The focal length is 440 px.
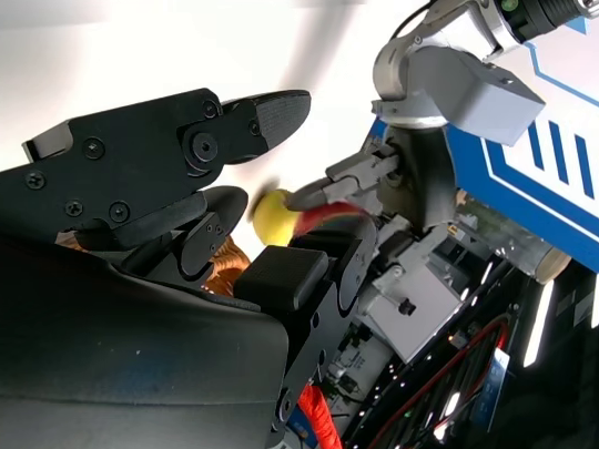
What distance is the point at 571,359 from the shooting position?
416.2 centimetres

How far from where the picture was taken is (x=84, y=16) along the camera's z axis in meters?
0.183

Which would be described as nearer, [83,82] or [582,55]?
[83,82]

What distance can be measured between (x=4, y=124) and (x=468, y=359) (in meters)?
5.508

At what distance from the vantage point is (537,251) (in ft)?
5.180

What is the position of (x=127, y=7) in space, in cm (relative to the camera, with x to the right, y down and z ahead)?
(-8.0, -10.1, 19.7)

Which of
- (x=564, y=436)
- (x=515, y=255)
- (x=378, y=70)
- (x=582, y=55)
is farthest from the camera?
(x=564, y=436)

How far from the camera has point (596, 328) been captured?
13.619ft

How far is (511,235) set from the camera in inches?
64.70

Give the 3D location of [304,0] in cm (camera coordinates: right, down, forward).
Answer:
(0.4, -16.6, 31.8)

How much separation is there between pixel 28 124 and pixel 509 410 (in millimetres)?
5116

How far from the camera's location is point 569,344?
431.0cm

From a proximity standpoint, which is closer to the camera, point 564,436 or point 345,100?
point 345,100

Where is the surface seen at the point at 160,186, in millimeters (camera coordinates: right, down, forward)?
(-25, -7, 79)

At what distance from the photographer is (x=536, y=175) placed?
1.177m

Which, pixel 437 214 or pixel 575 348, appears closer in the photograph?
pixel 437 214

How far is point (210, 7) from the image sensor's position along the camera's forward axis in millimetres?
242

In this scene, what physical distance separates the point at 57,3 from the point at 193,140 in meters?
0.138

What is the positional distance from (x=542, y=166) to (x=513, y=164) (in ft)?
0.237

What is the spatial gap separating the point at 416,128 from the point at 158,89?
19.3 centimetres

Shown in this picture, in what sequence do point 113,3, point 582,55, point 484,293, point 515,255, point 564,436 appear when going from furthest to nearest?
point 484,293, point 564,436, point 515,255, point 582,55, point 113,3

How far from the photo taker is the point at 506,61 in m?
1.000

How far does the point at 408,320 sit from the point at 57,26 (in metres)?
1.846
